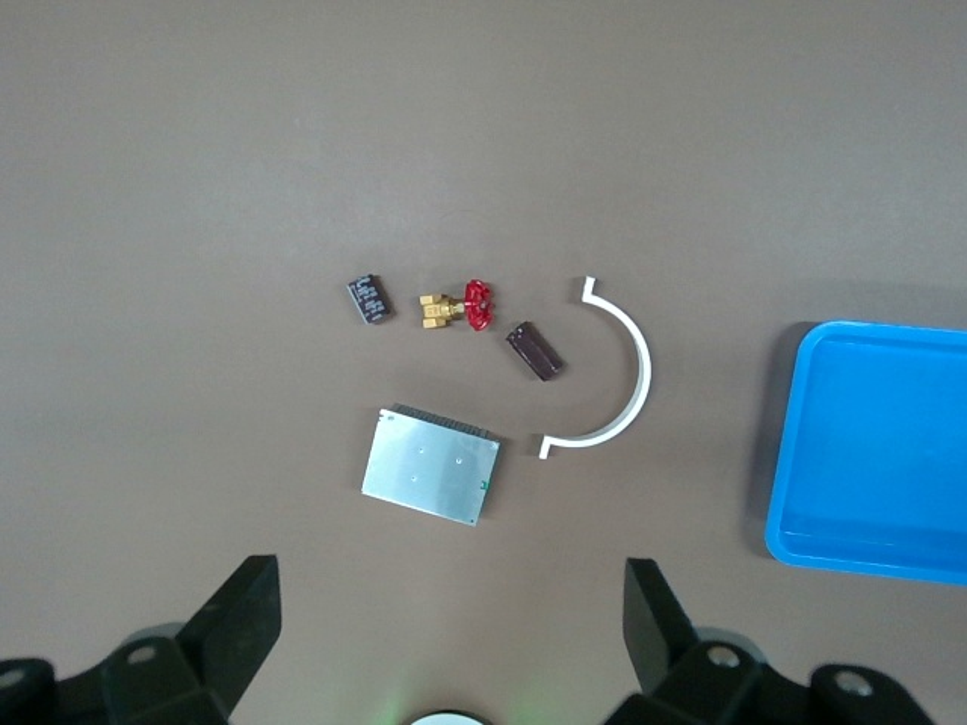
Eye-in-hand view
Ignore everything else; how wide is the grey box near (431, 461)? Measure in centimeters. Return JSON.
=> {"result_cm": 13}
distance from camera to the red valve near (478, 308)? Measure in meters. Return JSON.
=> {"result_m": 0.59}
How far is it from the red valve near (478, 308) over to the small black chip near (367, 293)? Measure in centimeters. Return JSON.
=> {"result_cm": 12}
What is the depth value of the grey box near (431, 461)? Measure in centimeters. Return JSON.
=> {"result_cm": 62}
